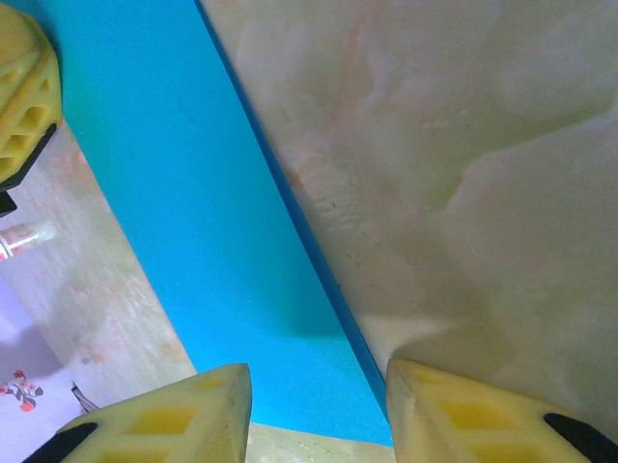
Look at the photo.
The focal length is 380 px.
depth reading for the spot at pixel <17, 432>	60.1 cm
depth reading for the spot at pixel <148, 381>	26.4 cm
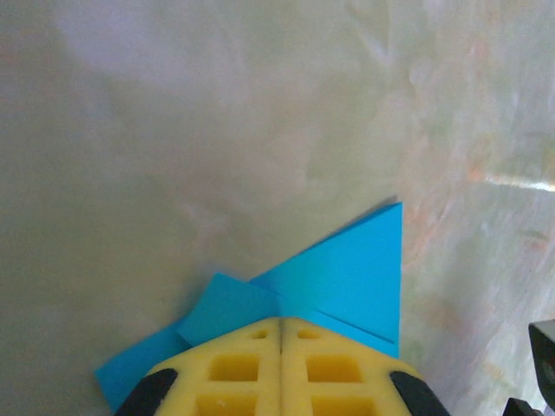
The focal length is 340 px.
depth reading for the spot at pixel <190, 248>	7.2 cm
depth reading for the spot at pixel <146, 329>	7.0 cm
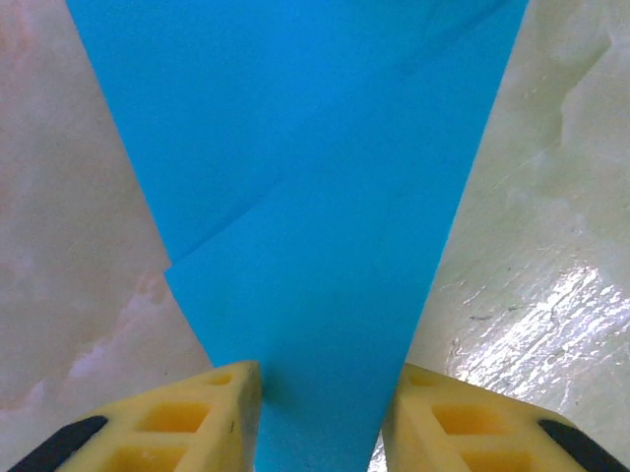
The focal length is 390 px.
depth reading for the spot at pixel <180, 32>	10.2 cm
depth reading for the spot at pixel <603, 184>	9.7 cm
